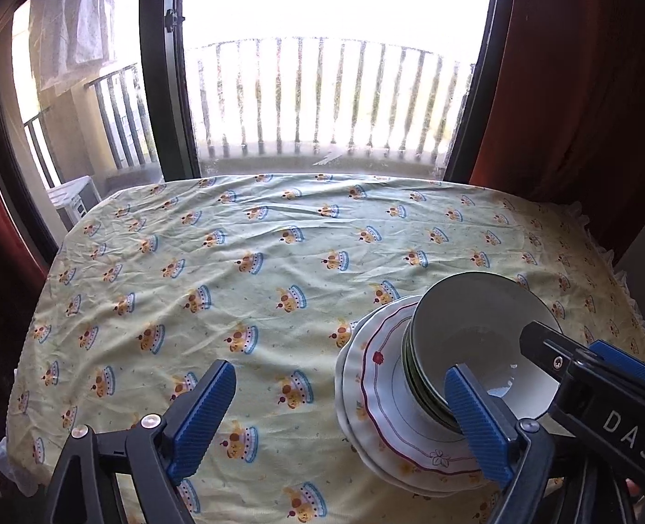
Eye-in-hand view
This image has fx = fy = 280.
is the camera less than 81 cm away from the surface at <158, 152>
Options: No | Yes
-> Yes
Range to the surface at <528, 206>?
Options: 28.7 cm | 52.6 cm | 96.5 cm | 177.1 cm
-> 52.6 cm
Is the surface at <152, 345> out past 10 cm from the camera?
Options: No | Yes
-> Yes
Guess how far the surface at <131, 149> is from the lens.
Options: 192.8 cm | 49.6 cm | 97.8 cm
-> 192.8 cm
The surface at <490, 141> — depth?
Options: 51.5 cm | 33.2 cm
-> 51.5 cm
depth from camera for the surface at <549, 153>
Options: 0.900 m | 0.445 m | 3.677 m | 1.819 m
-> 0.445 m
